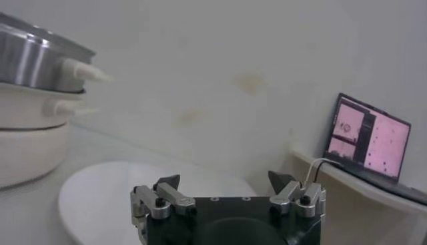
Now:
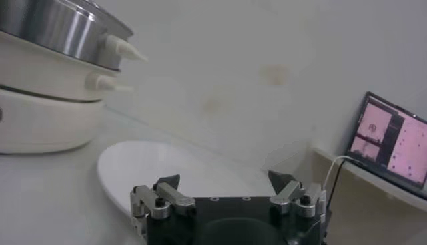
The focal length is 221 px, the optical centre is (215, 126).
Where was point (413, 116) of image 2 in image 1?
[383, 113]
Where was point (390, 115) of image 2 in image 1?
[363, 114]
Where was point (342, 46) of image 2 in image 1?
[312, 51]
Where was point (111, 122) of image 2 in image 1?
[83, 142]
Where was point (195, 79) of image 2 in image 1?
[169, 92]
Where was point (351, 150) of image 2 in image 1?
[329, 151]
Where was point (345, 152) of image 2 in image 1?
[324, 153]
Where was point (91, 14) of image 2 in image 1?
[44, 41]
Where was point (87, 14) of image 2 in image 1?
[40, 42]
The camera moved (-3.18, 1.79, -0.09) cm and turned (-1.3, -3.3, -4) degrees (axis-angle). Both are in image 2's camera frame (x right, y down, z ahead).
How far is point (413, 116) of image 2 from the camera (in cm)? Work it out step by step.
In image 1: (383, 113)
Lens distortion: small
With the camera's turn undone = (383, 113) rotated by (1.3, 3.3, 4) degrees = (405, 120)
Disparity in x = 405 - 413 = -8 px, too small to triangulate
Estimated depth: about 83.6 cm
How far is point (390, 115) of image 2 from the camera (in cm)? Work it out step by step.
In image 1: (363, 114)
Lens distortion: small
With the camera's turn undone = (363, 114) rotated by (1.3, 3.3, 4) degrees = (383, 120)
Disparity in x = 383 - 390 = -7 px, too small to triangulate
Estimated depth: about 81.6 cm
